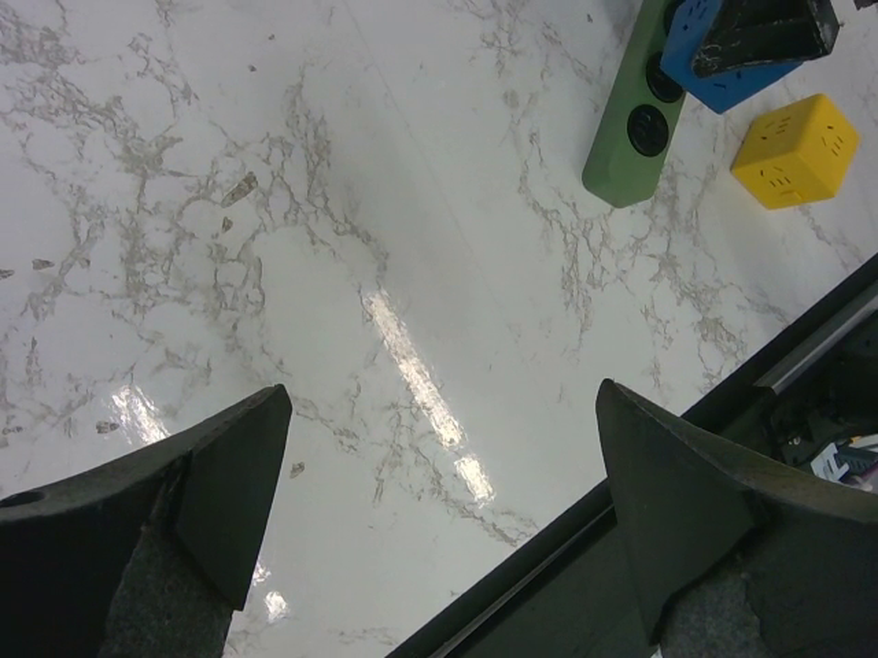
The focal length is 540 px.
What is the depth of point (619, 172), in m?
0.375
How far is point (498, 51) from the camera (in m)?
0.370
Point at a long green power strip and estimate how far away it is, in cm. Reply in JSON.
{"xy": [635, 130], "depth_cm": 37.8}
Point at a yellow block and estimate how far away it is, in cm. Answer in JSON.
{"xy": [797, 151], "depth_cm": 40.3}
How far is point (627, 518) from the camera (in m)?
0.125
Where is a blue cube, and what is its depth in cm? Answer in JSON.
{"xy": [720, 92], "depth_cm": 34.3}
